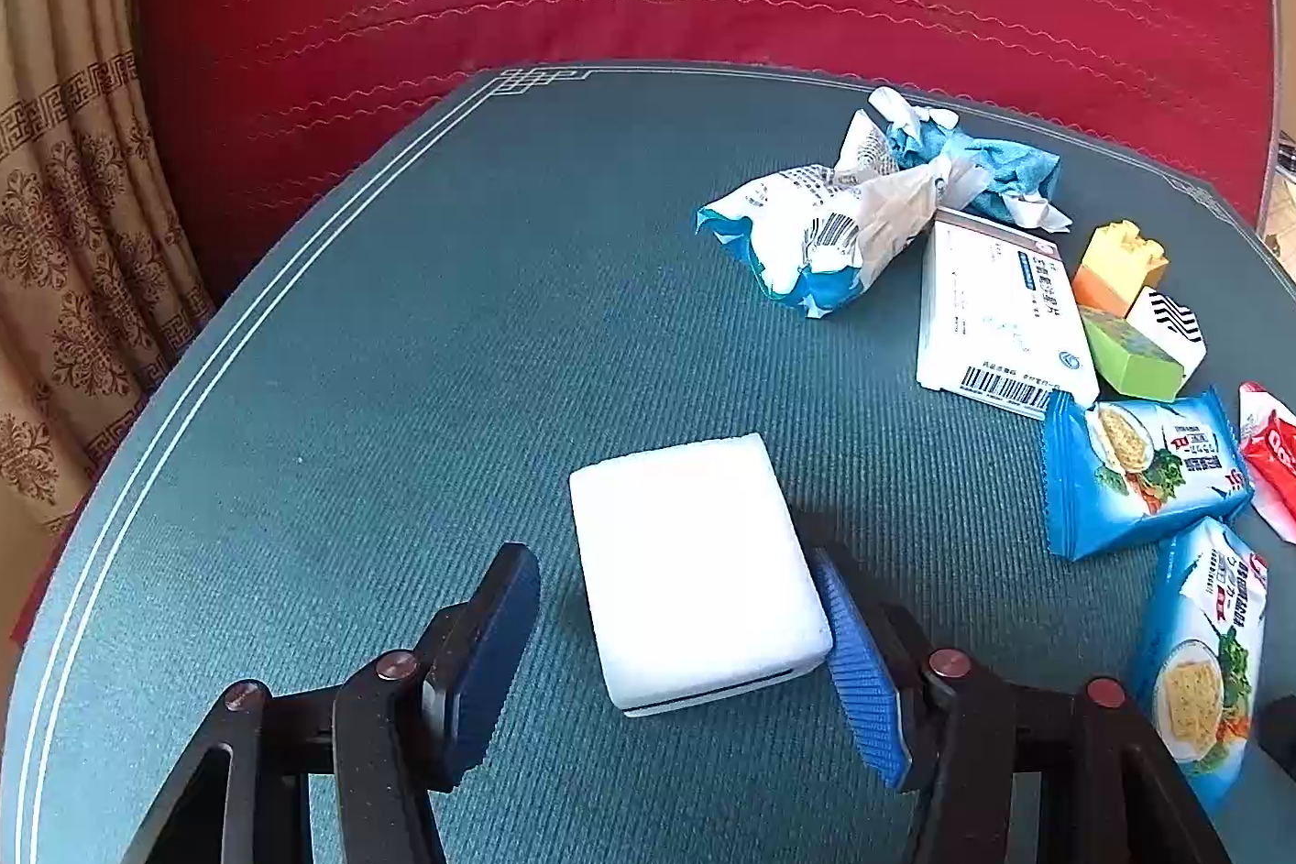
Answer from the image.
Operator: Horizontally in the camera view, the space between the blue snack packet at (1133, 471) and the white foam block at (700, 591) lies on which side of the white foam block at (700, 591), left or right?
A) left
B) right
Robot: B) right
Operator: From the camera's spot, on which side of the blue snack packet at (1133, 471) should I tell someone to look for the white foam block at (700, 591), left or right?
A) left
B) right
Robot: A) left
Operator: If you ran np.flipud on the photo, which side would the white box at (1001, 338) appear on, right or left?
A) left
B) right
Robot: B) right
